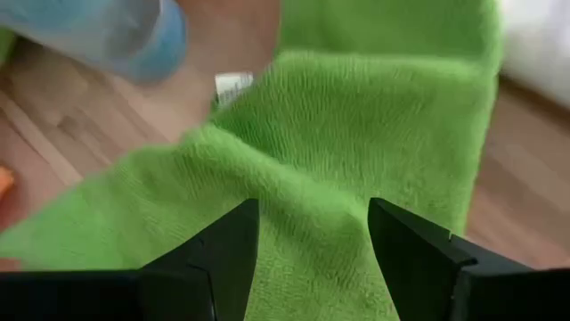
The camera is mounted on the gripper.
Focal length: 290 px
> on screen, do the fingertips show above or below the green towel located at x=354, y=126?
Below
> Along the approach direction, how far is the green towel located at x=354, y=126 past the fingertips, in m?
~0.040 m
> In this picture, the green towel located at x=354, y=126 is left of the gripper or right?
Right
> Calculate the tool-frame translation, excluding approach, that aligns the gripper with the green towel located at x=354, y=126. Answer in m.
0.020 m to the right, 0.023 m up
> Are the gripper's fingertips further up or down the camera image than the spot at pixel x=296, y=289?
Up
